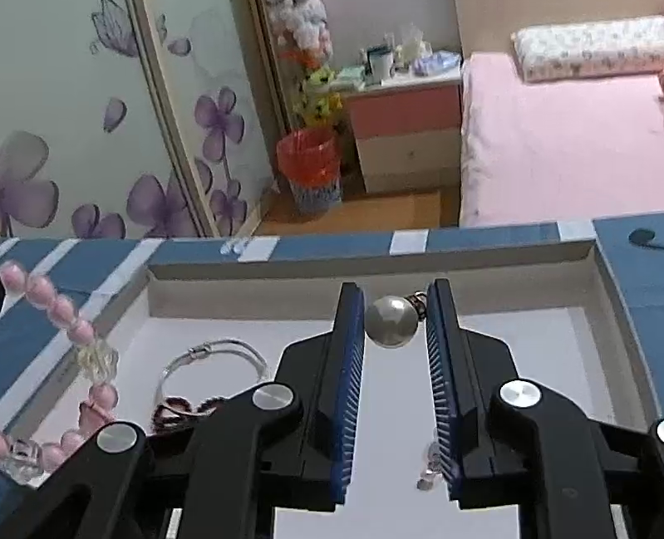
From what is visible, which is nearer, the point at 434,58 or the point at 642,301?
the point at 642,301

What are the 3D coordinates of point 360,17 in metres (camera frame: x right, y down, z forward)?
(0.105, -1.076, 2.013)

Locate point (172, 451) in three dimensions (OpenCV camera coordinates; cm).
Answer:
(-2.7, 3.1, 7.9)

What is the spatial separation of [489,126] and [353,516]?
4.206 ft

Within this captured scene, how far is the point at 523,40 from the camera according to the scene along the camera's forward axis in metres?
1.65

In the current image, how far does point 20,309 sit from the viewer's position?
43.8 centimetres

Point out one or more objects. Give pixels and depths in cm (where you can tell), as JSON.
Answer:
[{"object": "large pearl pendant", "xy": [390, 322], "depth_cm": 12.3}, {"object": "silver bangle", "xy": [213, 359]}, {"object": "pink bracelet", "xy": [65, 319]}, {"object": "small earring", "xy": [426, 470], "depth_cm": 22.7}]

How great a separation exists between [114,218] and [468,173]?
0.96 meters

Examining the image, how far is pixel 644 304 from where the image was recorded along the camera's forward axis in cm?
27.3

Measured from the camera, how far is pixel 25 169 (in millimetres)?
1040

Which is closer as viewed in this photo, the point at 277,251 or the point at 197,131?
the point at 277,251

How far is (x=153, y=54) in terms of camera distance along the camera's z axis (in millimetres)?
1434

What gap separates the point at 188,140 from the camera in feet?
5.41

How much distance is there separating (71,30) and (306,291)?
3.984ft

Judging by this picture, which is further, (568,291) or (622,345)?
(568,291)

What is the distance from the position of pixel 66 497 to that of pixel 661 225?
0.39m

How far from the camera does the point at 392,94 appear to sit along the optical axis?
6.018 ft

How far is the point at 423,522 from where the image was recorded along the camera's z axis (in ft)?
0.67
